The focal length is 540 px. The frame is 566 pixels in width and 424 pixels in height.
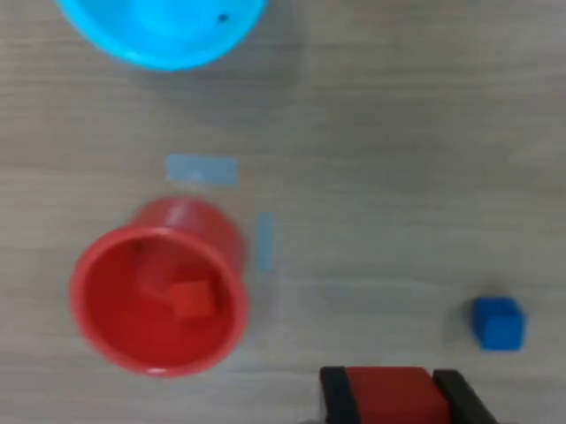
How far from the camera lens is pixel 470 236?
13.85 inches

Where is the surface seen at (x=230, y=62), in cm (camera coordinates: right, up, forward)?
(-3.0, 8.9, 31.7)

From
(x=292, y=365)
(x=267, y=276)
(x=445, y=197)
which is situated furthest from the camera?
(x=292, y=365)

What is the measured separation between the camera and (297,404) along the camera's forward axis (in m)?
0.407

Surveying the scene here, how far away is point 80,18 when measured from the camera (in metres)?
0.237

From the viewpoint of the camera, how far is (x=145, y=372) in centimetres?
31.9

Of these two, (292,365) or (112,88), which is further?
(292,365)

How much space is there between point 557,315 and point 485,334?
2.50 inches

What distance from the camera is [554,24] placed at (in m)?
0.304

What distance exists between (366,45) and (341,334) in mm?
196

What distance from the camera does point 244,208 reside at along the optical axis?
0.350 m

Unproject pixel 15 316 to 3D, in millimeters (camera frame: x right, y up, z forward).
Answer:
(-188, -73, 386)

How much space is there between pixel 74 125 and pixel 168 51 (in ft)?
0.346

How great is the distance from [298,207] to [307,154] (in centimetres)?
3.6

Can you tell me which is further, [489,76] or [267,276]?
[267,276]

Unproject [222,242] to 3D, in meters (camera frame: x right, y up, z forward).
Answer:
(-0.035, -0.017, 0.318)

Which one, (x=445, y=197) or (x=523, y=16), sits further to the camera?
(x=445, y=197)

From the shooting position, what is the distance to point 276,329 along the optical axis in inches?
15.09

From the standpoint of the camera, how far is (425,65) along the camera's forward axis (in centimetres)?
31.4

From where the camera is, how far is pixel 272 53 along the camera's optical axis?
0.315 meters

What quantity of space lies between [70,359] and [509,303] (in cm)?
31.1

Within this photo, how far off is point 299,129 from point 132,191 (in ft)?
0.376

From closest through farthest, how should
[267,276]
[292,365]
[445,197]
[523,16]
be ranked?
[523,16] → [445,197] → [267,276] → [292,365]
